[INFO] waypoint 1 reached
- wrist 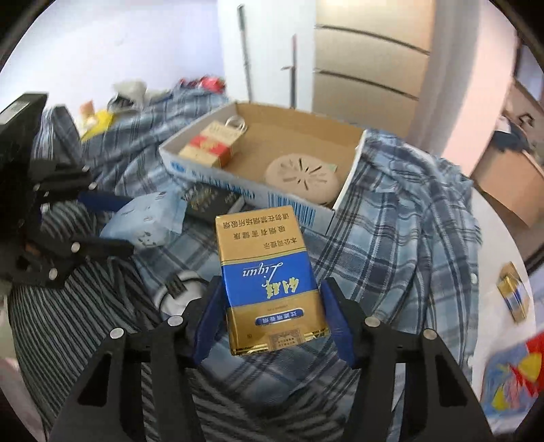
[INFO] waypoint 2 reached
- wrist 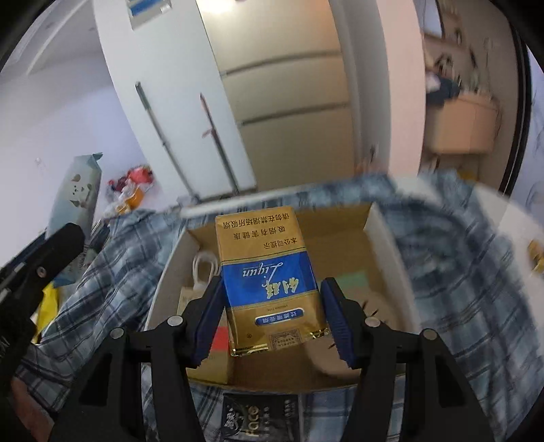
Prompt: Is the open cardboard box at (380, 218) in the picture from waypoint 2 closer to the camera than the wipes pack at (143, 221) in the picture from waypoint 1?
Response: no

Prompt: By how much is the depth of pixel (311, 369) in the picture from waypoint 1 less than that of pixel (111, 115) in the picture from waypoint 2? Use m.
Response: 1.931

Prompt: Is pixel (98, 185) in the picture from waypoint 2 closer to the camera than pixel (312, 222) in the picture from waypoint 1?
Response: no

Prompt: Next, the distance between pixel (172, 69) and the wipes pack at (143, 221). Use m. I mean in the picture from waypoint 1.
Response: 3.213

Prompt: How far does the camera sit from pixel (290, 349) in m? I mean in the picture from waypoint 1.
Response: 0.143

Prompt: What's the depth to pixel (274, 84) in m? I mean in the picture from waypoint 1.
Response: 1.394

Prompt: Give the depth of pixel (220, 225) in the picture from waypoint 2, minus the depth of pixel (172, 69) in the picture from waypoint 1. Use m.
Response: -1.934

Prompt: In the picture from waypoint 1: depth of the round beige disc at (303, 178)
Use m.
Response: 0.219

